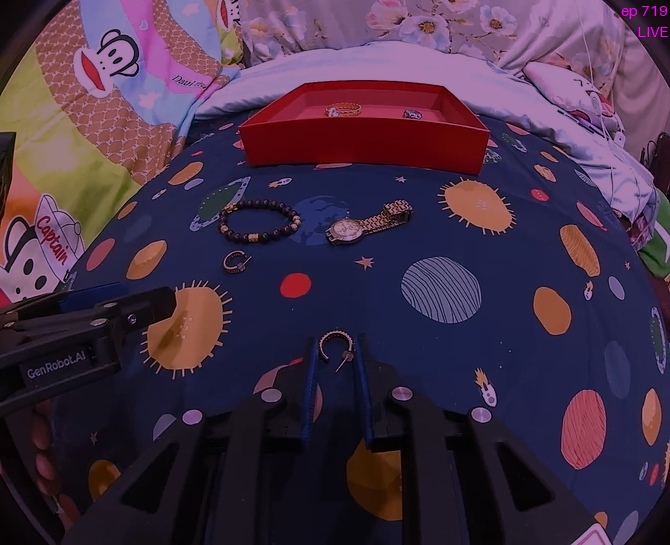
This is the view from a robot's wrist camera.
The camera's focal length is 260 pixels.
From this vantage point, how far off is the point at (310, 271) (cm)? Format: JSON {"value_cm": 16.0}
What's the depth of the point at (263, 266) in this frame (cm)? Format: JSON {"value_cm": 16.6}
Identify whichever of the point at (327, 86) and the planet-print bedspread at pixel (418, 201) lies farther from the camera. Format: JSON {"value": "point at (327, 86)"}
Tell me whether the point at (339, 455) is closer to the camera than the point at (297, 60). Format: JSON {"value": true}
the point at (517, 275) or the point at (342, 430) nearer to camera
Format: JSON {"value": "point at (342, 430)"}
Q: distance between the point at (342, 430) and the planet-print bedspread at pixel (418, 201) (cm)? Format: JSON {"value_cm": 16.8}
